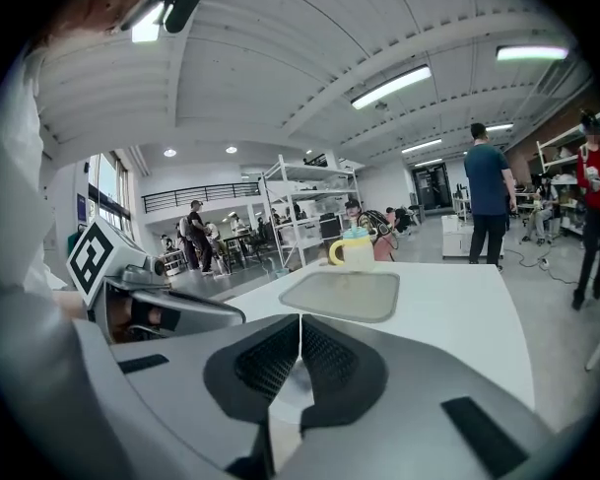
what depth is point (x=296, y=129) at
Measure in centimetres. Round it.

241 centimetres

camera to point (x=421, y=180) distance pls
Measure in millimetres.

4214 millimetres

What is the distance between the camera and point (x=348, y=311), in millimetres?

338 millimetres

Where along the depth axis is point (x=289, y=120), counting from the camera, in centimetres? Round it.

236 centimetres

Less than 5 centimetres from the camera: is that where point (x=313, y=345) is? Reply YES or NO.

NO

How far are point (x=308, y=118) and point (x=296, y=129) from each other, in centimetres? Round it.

36 centimetres

